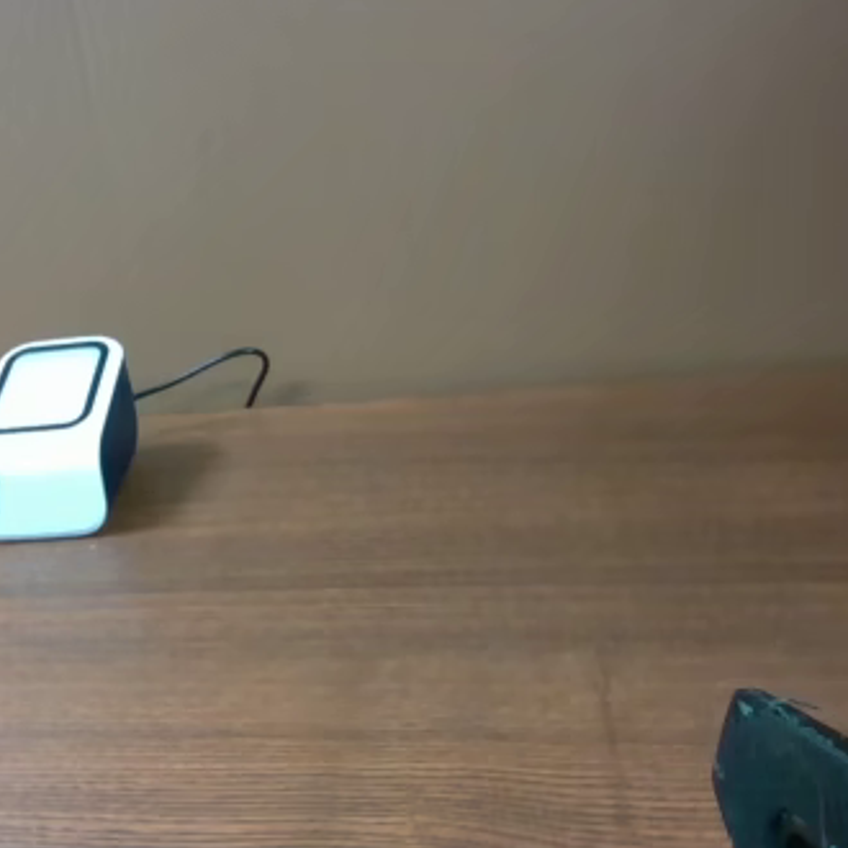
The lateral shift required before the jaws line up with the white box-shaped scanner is 6.3 inches to the left.
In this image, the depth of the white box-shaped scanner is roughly 19.2 inches.
